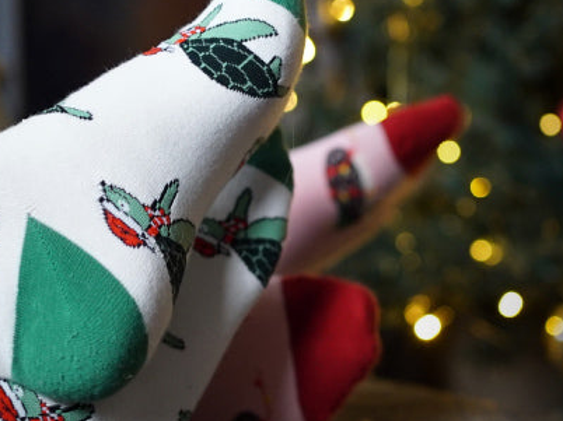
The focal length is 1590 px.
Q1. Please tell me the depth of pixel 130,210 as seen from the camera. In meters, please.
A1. about 0.710 m

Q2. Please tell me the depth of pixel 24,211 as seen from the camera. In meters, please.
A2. about 0.694 m

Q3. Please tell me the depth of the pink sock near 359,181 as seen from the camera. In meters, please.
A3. about 0.919 m

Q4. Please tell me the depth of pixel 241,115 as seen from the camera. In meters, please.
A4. about 0.751 m

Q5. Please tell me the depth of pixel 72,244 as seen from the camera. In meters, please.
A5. about 0.699 m

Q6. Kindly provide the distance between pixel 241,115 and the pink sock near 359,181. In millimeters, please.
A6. about 179 mm

